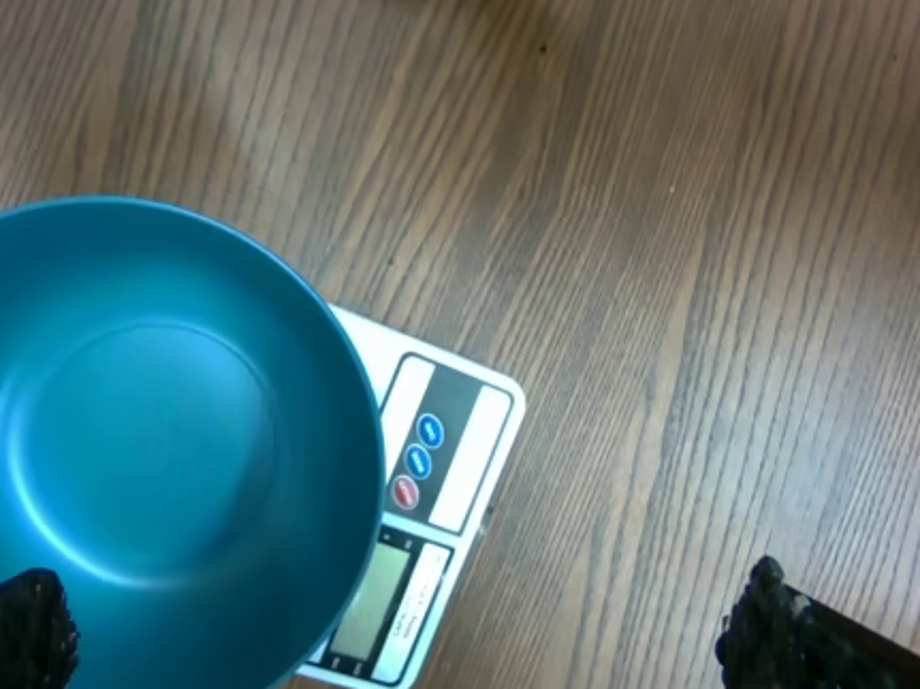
The red button is the destination. Which way should the blue bowl @ x=94, y=414 be pushed: left or right?
Right.
Which way must the blue bowl @ x=94, y=414 move to reach the scale @ x=449, y=404, left or right?
Right.
would the gripper's fingertips end up short of the red button after going 0.07 m forward? Reply YES or NO.
YES.
